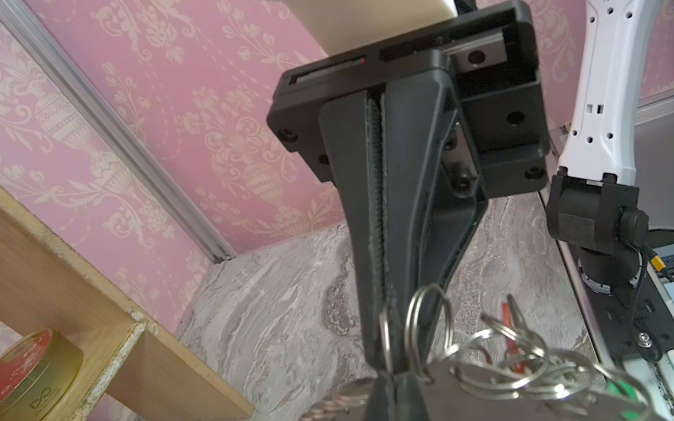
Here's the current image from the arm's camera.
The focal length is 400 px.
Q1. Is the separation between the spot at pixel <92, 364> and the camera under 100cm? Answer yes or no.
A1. yes

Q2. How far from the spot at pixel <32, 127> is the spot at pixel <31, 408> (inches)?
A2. 18.4in

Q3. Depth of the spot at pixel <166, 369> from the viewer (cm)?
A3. 55.3cm

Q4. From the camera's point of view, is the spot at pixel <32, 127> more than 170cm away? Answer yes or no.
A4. no

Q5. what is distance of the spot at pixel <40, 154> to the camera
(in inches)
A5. 28.9in

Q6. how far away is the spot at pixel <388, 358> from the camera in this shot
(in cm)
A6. 10.4cm

